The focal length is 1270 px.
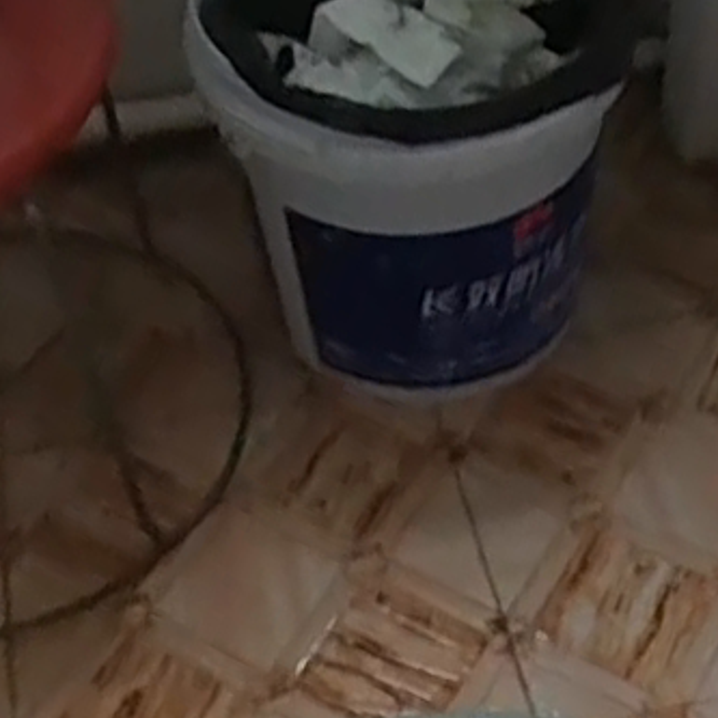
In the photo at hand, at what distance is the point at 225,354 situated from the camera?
0.932 metres

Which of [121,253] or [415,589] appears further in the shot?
[121,253]

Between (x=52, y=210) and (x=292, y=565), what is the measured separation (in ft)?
1.261

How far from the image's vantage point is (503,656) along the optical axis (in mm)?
763

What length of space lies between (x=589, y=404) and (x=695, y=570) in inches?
5.93

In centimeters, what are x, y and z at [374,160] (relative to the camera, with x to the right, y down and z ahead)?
(0.9, -10.8, 70.6)

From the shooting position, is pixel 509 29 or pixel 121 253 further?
pixel 121 253

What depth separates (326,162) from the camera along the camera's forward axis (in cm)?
71.8

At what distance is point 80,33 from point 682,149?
514mm

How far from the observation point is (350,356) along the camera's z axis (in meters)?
0.850

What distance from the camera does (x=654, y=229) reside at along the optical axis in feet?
3.165

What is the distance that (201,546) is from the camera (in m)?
0.816

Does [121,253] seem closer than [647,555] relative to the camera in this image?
No

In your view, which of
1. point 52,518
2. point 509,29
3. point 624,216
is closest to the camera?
point 509,29

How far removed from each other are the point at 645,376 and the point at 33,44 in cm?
45.3

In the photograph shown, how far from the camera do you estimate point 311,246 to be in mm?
788

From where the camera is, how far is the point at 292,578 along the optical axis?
80.6cm

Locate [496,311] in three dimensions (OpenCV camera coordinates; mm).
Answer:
(89, -30, 811)

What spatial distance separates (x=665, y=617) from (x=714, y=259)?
31.8cm

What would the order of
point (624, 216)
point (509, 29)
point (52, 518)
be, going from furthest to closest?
1. point (624, 216)
2. point (52, 518)
3. point (509, 29)

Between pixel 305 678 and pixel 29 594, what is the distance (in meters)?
0.179

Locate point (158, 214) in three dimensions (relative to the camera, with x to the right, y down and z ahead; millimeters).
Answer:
(-148, -106, 971)

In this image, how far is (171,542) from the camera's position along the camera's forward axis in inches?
32.09
